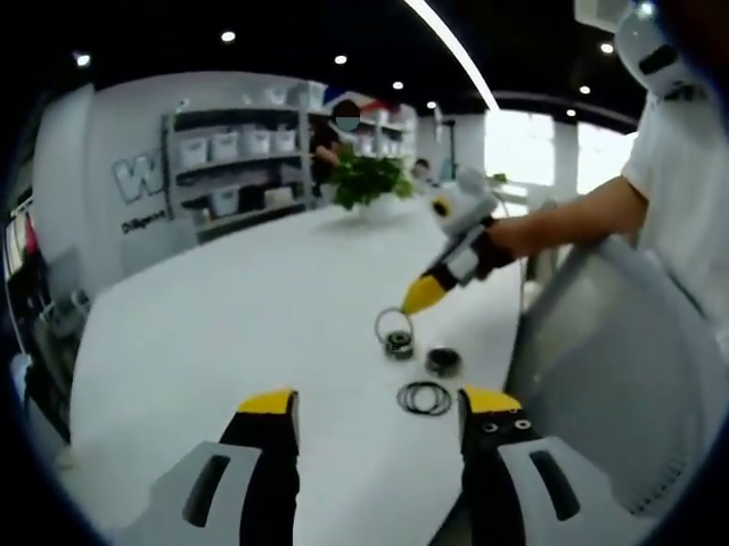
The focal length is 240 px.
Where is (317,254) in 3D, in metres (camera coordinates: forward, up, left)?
(0.671, 0.072, 0.156)

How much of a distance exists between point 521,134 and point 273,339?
538.9cm

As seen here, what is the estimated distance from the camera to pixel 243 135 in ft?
5.679

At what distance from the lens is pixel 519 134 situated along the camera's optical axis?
3.556 m

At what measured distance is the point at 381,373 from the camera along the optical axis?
10.82 inches

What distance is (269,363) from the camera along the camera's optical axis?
0.289 metres

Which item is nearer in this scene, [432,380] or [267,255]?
[432,380]

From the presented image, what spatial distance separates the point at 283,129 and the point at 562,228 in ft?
10.008

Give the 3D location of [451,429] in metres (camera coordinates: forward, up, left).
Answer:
(0.197, -0.147, -0.078)

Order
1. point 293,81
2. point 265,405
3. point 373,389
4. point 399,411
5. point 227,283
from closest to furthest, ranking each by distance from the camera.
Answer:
point 265,405 → point 399,411 → point 373,389 → point 227,283 → point 293,81

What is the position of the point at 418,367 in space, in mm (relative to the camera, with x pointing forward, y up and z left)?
(279, -108, -56)

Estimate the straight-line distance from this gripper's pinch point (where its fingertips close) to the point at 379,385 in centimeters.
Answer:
15.5

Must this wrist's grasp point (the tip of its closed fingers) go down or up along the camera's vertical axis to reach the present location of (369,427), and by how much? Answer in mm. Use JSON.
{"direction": "down", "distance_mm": 87}

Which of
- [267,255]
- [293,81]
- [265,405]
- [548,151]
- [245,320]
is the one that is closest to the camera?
[265,405]

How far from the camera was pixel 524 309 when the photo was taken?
14.49 inches

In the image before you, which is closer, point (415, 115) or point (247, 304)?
point (247, 304)

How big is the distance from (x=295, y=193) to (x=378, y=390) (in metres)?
3.040

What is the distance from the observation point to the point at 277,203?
2389mm

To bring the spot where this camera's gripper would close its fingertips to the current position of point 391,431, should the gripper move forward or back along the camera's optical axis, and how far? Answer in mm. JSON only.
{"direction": "forward", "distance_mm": 86}

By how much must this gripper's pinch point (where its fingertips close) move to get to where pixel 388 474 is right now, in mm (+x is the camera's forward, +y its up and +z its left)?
(44, -110, -11)

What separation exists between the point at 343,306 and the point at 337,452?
10.22 inches

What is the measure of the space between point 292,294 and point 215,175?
2457mm

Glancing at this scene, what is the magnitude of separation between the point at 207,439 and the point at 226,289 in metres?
0.392

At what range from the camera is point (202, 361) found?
0.280 meters

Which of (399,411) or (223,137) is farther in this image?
(223,137)

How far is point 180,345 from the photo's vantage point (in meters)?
0.307

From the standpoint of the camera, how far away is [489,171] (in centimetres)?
423.0
